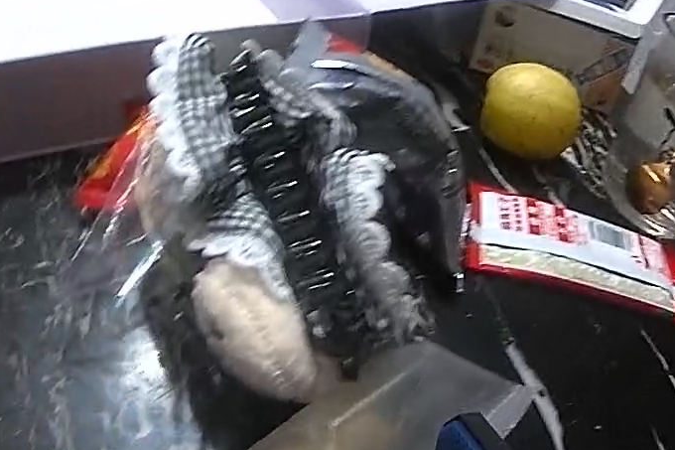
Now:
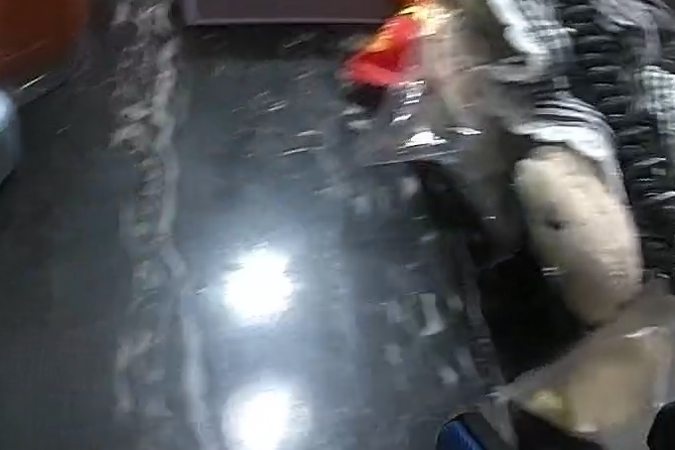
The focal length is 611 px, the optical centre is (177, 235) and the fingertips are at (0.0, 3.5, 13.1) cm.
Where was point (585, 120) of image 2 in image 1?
[248, 227]
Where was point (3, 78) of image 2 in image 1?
out of view
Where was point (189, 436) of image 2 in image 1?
out of view
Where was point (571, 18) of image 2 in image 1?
[249, 122]
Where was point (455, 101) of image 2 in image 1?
[148, 223]
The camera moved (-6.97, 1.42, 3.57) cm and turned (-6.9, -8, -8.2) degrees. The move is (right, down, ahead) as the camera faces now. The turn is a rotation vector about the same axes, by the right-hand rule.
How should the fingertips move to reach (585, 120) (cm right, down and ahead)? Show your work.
In image 1: (248, 227)
Lens distortion: too large to triangulate
Depth: about 14.9 cm
Right of the camera: about 12.1 cm
Down from the camera: about -3.4 cm
From the fingertips = (right, down, depth) - fingertips = (12.1, -3.4, 14.9) - (0.0, 3.5, 13.1) = (12.1, -6.9, 1.8) cm
Would the fingertips close on that exact spot? no
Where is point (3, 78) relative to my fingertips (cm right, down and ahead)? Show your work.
In image 1: out of view, so can't triangulate
Depth: about 21.6 cm
Right of the camera: about -6.5 cm
Down from the camera: about -5.8 cm
From the fingertips = (right, down, depth) - fingertips = (-6.5, -5.8, 21.6) - (0.0, 3.5, 13.1) = (-6.5, -9.3, 8.5) cm
Would the fingertips close on that exact spot? no
